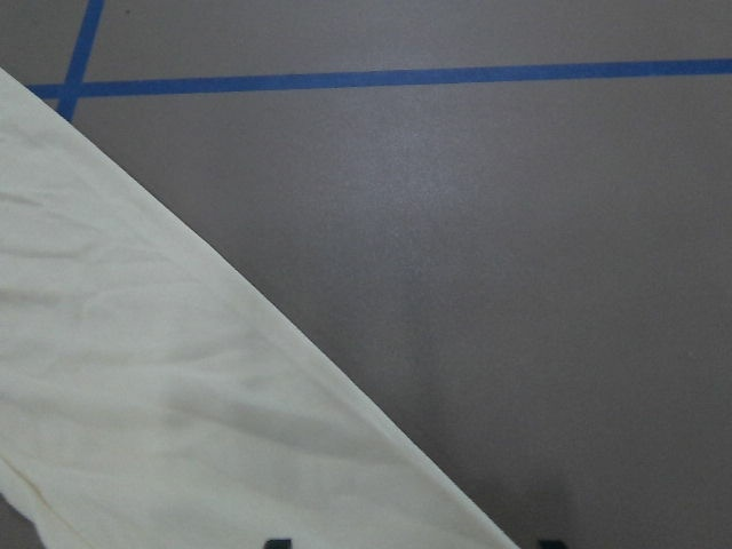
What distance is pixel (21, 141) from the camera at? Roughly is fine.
0.27 m
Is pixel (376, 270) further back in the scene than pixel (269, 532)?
yes
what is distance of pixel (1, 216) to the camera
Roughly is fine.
0.25 m
